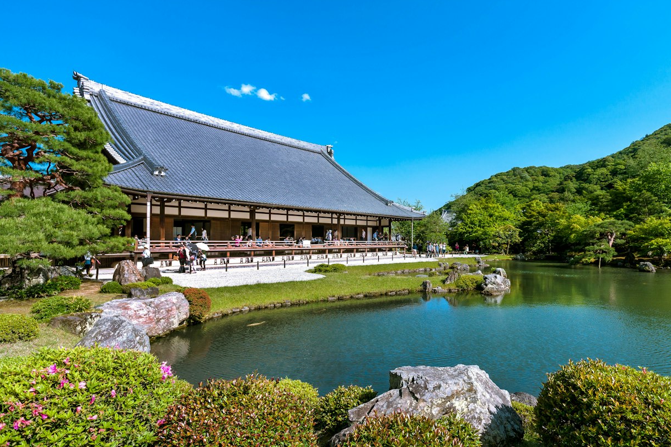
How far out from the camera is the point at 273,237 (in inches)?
1062

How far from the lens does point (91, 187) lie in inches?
497

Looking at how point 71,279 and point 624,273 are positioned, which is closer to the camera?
point 71,279

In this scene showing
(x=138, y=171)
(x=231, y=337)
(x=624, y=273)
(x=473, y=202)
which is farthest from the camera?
(x=473, y=202)

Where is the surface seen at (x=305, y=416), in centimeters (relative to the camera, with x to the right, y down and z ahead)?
(-33, 228, 401)

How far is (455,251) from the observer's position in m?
44.4

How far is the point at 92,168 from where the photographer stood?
1207 centimetres

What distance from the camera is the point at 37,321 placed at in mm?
8614

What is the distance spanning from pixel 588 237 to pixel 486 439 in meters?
38.9

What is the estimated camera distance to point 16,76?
35.5ft

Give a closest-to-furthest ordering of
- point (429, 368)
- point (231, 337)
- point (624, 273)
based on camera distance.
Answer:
point (429, 368), point (231, 337), point (624, 273)

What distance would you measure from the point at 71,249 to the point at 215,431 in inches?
376

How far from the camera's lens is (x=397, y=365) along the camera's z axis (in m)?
7.91

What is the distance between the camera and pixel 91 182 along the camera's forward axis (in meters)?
12.4

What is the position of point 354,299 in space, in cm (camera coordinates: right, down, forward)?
(96, 361, 1616)

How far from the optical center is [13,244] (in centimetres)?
894

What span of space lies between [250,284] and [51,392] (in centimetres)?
1269

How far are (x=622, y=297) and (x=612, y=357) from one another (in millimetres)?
10692

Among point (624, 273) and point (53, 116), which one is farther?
point (624, 273)

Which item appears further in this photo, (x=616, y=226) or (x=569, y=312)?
(x=616, y=226)

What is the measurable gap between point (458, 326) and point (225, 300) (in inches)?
338

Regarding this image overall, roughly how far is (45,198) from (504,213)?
4844cm

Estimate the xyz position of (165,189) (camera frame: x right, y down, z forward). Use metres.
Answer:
(-8.75, -1.73, 18.82)
